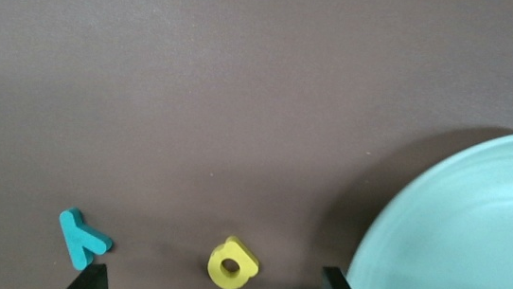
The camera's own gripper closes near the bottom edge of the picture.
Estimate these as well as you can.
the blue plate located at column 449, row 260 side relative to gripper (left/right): right
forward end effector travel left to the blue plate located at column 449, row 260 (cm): 3.1
